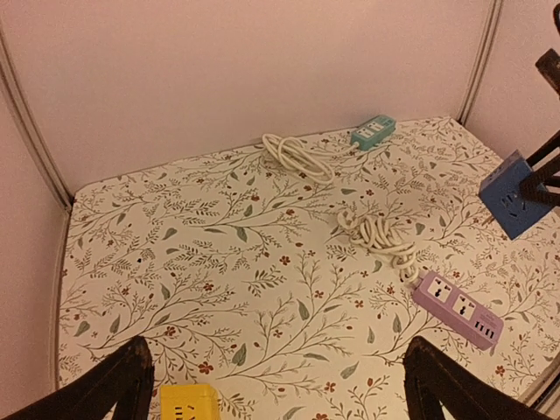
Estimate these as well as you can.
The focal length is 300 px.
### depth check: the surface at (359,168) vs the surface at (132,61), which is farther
surface at (359,168)

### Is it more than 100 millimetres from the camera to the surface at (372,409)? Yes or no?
yes

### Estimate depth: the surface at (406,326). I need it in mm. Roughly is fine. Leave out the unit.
387

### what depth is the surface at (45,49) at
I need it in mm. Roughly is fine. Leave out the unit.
372

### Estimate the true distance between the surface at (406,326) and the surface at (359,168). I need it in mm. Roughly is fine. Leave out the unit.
361

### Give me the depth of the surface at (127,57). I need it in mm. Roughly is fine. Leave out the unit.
453

